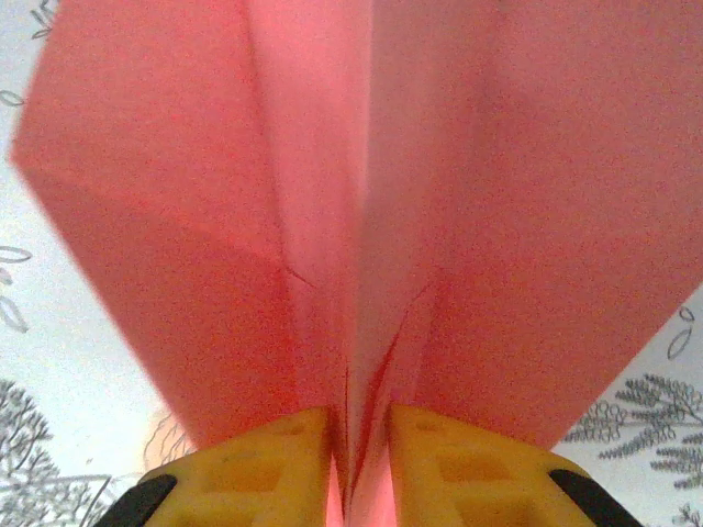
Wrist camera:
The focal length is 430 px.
Seen from the camera, point (1, 257) lies at a depth of 10.3 centimeters.
In camera coordinates, point (56, 467) has a depth of 10.7 centimeters.
The estimated depth of point (261, 429) from the camera is 7.8 centimeters.
Relative to the camera, point (111, 499) sits at a depth of 10.7 centimeters.
Measured from the camera, point (671, 475) is 10.0 centimeters away.
From the lens, point (47, 452) is about 10.7 centimeters away.
